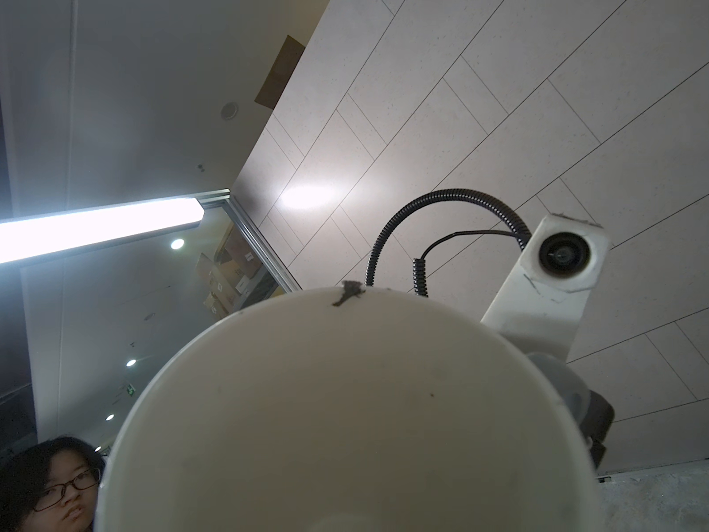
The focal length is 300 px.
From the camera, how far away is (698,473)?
0.406 metres

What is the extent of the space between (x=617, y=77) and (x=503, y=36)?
0.537 feet

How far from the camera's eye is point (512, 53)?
47.1 cm

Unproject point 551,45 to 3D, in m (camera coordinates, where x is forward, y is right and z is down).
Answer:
(0.447, 0.279, -0.290)

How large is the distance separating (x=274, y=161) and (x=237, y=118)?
69.18 inches

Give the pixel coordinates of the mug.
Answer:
(346, 415)

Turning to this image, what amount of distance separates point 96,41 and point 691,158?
206.4cm

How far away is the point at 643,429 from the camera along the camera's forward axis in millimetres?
494

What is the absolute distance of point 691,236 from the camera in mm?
416

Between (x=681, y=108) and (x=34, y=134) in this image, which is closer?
(x=681, y=108)

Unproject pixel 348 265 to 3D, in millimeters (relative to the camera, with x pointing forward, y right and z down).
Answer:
(717, -15, 3)

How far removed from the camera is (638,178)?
0.431 metres

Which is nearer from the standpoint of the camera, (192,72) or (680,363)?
(680,363)

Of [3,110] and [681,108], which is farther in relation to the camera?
[3,110]

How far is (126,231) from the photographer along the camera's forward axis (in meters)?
0.593

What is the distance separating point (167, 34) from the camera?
62.08 inches

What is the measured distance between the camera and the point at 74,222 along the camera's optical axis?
0.539 meters

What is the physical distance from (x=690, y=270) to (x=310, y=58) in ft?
2.370
